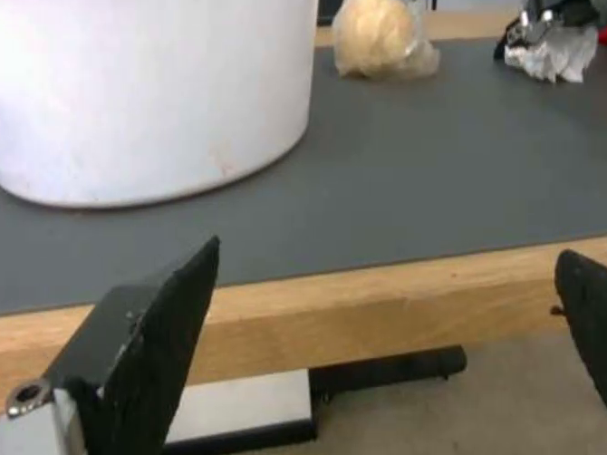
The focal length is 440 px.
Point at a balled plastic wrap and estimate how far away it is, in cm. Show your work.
Position in the image: (380, 43)
Edges: (332, 30), (423, 30)
Size in the image = 423 - 332 = 91 px
Real size ≈ 8.4 cm
Depth = focal length × real size / size in the image = 440 × 8.4 / 91 = 40.6 cm
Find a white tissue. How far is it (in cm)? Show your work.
Position in the image: (565, 52)
Edges: (505, 54), (594, 54)
Size in the image = 594 - 505 = 89 px
Real size ≈ 7.5 cm
Depth = focal length × real size / size in the image = 440 × 7.5 / 89 = 37.1 cm
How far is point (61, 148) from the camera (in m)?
0.196
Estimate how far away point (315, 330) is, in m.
0.170
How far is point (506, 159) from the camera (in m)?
0.260
